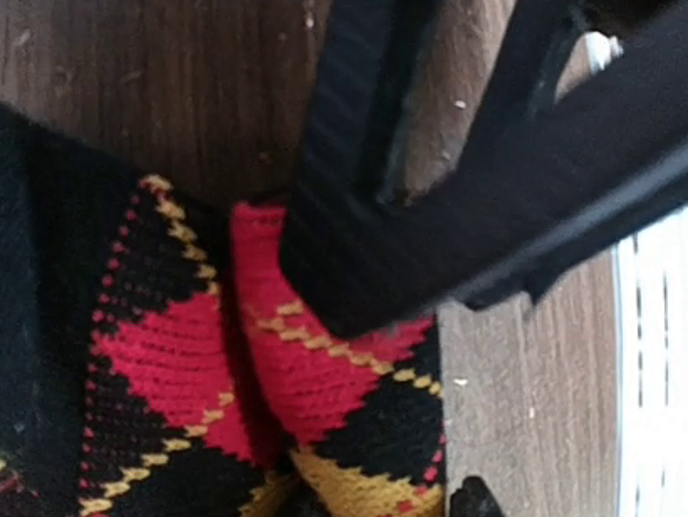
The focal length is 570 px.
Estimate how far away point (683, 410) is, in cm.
23.0
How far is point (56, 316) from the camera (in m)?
0.063
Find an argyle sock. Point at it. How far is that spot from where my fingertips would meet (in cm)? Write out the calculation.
Where the fingertips would meet: at (389, 502), depth ≈ 9.3 cm
Argyle sock: at (359, 407), depth ≈ 7.6 cm
Ahead = object depth − fingertip depth = 7.6 − 9.3 = -1.7 cm
Right of the fingertips ≈ -0.4 cm
Down from the fingertips ≈ -2.5 cm
Distance = √(ahead² + right² + down²) = √((-1.7)² + (-0.4)² + (-2.5)²) = 3.0 cm
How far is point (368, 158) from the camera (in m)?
0.062
